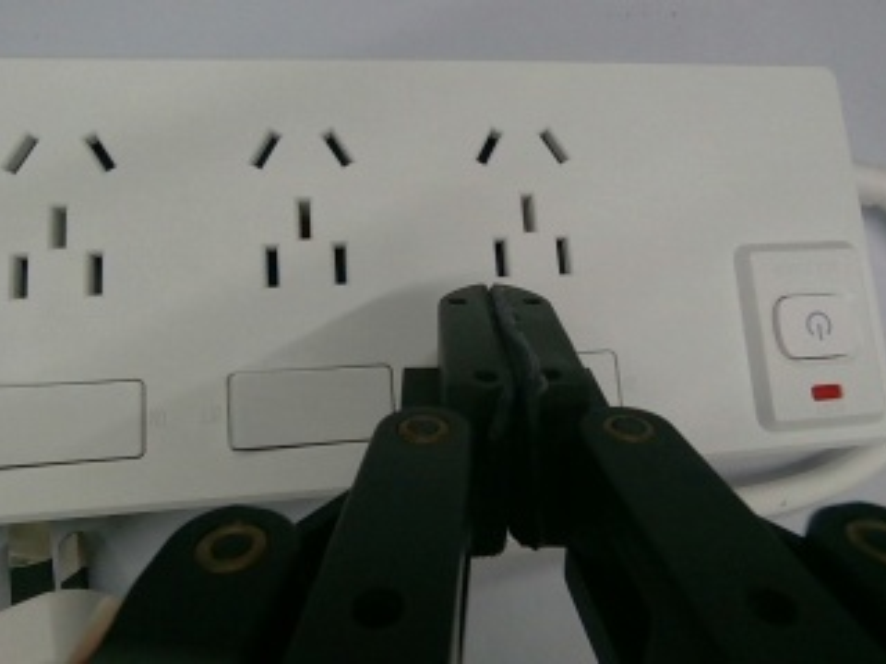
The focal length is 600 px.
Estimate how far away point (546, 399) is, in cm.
7.6
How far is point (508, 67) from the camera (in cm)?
12.2
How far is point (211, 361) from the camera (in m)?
0.107
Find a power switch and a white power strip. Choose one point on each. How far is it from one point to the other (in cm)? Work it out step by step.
Power switch: pixel (812, 316), depth ~ 11.9 cm
White power strip: pixel (173, 239), depth ~ 11.0 cm
Offset across the image ~ 12.4 cm
Depth offset = 11.9 - 11.0 = 0.9 cm
Straight-line distance = sqrt(offset across the image**2 + depth offset**2) = sqrt(12.4**2 + 0.9**2) = 12.4 cm
